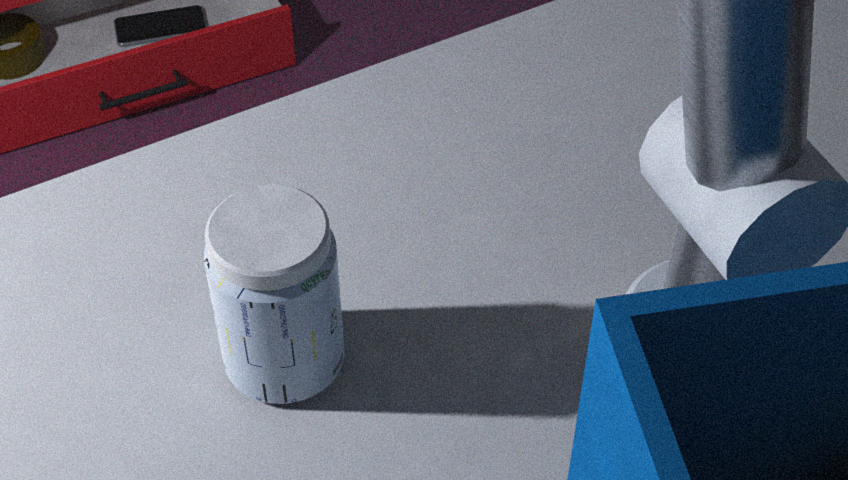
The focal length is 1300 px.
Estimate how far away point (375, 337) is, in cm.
79.5
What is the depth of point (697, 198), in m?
0.653
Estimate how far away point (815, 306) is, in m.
0.543
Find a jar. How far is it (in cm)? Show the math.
Pixel: (275, 293)
Edges: (211, 299), (339, 289)
Span in pixels = sqrt((339 - 211)^2 + (299 - 289)^2) = 128 px
Physical span: about 7.0 cm
Depth = focal length * physical span / span in pixels = 1300 * 7.0 / 128 = 71.1 cm
